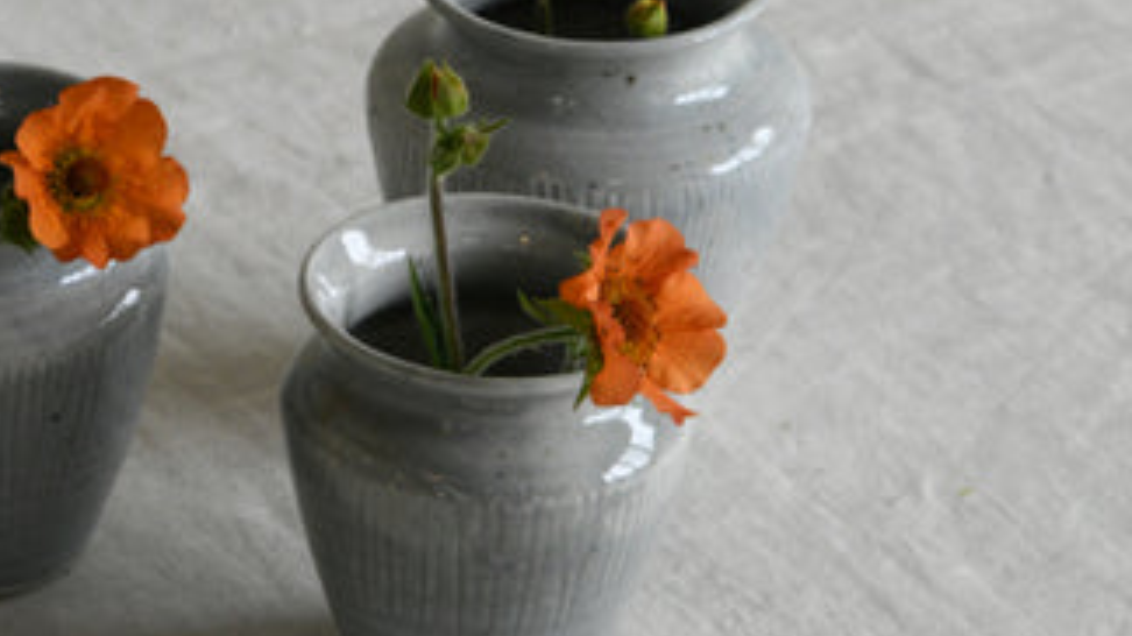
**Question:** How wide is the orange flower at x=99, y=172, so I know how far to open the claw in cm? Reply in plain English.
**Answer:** Close to 3.5cm.

